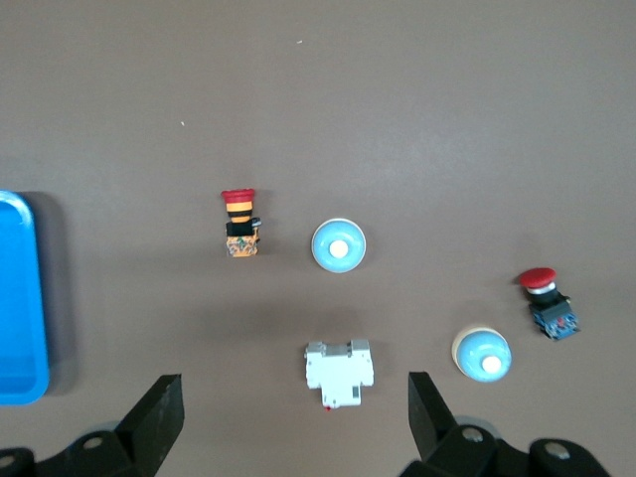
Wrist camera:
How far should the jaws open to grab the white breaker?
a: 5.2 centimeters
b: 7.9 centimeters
b
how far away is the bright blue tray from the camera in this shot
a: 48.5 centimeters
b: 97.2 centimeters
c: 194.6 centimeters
a
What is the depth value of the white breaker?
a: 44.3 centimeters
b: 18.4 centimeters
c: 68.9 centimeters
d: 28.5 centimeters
a
